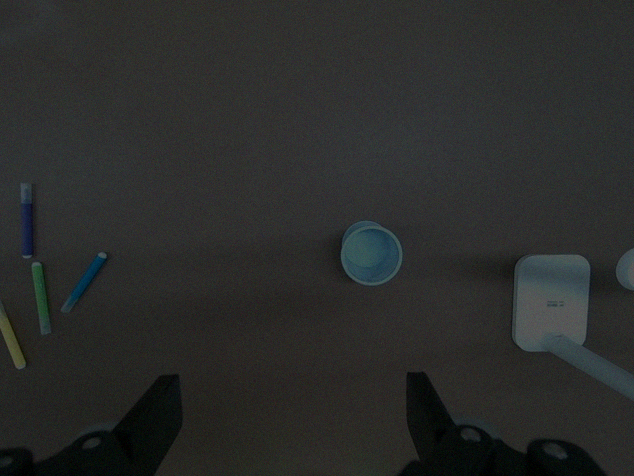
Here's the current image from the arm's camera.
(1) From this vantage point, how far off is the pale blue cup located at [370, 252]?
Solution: 64.8 cm
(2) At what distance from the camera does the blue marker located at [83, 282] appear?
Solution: 68.0 cm
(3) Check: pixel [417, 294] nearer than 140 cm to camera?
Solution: Yes
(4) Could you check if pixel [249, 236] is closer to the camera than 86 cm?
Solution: Yes
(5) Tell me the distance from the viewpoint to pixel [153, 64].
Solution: 63.5 cm
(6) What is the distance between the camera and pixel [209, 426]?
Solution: 71.2 cm
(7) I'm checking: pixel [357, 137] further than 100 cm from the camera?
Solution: No
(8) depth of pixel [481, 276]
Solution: 65.2 cm
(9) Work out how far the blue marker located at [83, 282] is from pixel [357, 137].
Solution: 54.4 cm
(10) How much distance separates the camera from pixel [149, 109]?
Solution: 64.5 cm
